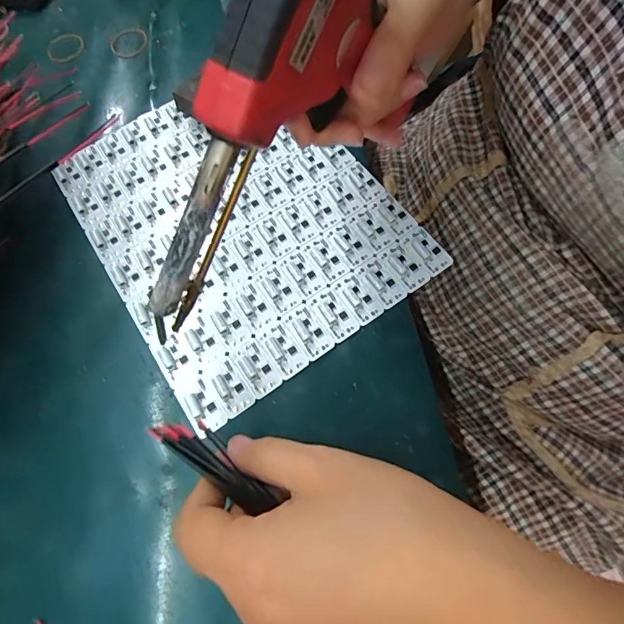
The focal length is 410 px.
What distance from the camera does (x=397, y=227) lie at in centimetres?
28.8

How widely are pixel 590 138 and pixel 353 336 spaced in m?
0.158

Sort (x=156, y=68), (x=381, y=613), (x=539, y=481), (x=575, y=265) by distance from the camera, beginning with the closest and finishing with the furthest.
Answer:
(x=381, y=613) → (x=575, y=265) → (x=539, y=481) → (x=156, y=68)

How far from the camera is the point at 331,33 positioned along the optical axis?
0.153 metres

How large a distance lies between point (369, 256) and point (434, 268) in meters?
0.043

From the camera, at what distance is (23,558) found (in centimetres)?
22.1

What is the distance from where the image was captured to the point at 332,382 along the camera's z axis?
0.253 m

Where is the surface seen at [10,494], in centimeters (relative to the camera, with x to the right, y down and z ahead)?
(-17.1, 10.2, 22.9)

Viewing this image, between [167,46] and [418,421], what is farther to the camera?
[167,46]

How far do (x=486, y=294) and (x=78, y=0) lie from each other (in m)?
0.466

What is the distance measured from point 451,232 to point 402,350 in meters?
0.111

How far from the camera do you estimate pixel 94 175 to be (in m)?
0.301

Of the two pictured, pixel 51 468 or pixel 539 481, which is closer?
pixel 51 468

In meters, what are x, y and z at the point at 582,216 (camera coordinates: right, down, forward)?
(0.142, -0.051, 0.224)

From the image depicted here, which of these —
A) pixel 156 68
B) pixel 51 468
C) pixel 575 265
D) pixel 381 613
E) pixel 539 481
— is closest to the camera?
pixel 381 613

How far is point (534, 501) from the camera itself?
0.319 metres

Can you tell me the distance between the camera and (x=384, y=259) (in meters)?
0.280

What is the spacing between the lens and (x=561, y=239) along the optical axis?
0.269m

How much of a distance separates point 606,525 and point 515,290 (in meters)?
0.165

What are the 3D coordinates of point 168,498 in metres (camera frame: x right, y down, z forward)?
(-0.081, 0.103, 0.233)

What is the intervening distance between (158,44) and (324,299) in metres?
0.287

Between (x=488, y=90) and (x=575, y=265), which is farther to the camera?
(x=488, y=90)

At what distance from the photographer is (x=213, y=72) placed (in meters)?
0.141
